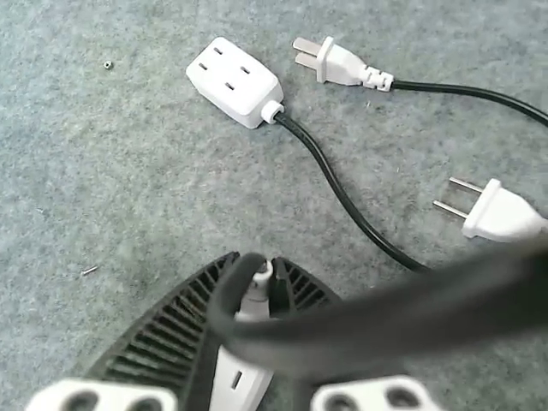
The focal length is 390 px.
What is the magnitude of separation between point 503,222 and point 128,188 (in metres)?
0.210

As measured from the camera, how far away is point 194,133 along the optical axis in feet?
0.827

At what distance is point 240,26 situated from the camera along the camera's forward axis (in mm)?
278

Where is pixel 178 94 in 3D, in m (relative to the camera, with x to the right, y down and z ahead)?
(-0.063, -0.074, 0.269)

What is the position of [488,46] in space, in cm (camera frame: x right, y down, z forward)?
(11.5, -8.1, 20.4)

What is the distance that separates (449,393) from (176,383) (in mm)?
122

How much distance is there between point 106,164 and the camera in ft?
0.879

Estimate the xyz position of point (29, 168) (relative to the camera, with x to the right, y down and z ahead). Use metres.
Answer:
(-0.180, -0.025, 0.293)

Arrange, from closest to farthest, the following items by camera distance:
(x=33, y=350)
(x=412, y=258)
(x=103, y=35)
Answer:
(x=412, y=258) → (x=33, y=350) → (x=103, y=35)

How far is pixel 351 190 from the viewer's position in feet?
0.673

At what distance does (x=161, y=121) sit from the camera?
0.265 meters

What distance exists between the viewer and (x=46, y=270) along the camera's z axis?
0.255 m

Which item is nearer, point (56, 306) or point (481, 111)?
point (481, 111)

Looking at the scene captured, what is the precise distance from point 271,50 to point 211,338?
207 millimetres

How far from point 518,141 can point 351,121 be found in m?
0.080

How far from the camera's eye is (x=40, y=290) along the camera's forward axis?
0.829ft

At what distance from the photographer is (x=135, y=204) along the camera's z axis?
0.812ft

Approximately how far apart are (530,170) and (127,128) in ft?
0.791

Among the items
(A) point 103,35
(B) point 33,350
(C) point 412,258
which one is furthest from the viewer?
(A) point 103,35

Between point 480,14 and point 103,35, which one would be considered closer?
point 480,14

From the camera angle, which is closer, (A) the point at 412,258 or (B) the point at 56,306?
(A) the point at 412,258

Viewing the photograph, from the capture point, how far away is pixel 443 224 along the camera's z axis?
180 millimetres

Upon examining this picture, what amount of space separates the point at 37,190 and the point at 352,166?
0.736 feet
